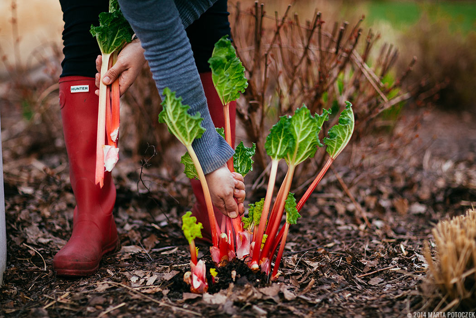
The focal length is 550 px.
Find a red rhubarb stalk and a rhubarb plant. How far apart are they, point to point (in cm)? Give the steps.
Red rhubarb stalk: at (101, 124), depth ≈ 100.8 cm
Rhubarb plant: at (227, 95), depth ≈ 100.3 cm
Gap in the image plane ≈ 23.6 cm
Depth gap = 100.8 − 100.3 = 0.5 cm
Distance = √(gap in the image plane² + depth gap²) = √(23.6² + 0.5²) = 23.6 cm
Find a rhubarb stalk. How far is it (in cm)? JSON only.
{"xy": [187, 137], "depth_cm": 92.4}
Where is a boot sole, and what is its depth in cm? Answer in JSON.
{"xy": [85, 264], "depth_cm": 104.6}
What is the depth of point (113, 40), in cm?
99.8
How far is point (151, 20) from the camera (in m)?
0.887
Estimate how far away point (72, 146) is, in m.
1.092
